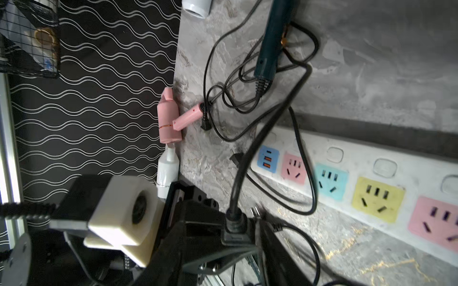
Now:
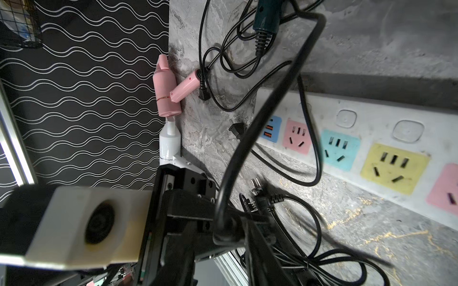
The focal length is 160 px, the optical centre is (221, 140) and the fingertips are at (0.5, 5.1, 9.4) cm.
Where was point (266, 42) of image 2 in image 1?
[264, 86]
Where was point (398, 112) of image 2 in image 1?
[376, 151]
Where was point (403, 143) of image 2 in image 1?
[383, 177]
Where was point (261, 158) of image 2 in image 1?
[259, 187]
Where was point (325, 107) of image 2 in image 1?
[316, 143]
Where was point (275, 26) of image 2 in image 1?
[272, 74]
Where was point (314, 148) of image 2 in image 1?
[309, 179]
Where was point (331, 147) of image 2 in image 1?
[324, 179]
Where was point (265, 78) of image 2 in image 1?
[263, 115]
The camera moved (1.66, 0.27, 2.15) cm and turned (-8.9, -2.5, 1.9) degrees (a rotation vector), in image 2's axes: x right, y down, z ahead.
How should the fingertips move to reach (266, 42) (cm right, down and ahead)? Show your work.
Same point in image 1: (264, 86)
Lens distortion: small, but non-square pixels can throw off triangulation
Depth by eye ≈ 22.8 cm
Right of the camera ≈ 6.3 cm
Down from the camera ≈ -13.0 cm
From the fingertips = (right, down, depth) - fingertips = (6.3, -13.0, 22.8) - (0.5, 5.1, 9.4) = (5.8, -18.1, 13.4) cm
Between the fingers? no
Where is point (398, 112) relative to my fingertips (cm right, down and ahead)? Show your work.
Same point in image 1: (376, 151)
Lens distortion: small
Corrected for the turn = (376, 151) rotated by (8.9, 2.5, -1.9) degrees = (391, 120)
Parallax in y = 120 - 112 = 8 px, too small to triangulate
Depth by eye ≈ 13.1 cm
Right of the camera ≈ 14.5 cm
Down from the camera ≈ -2.1 cm
From the fingertips = (right, down, depth) - fingertips = (14.5, -2.1, 13.1) - (0.5, 5.1, 9.4) = (14.0, -7.2, 3.7) cm
Between the fingers? no
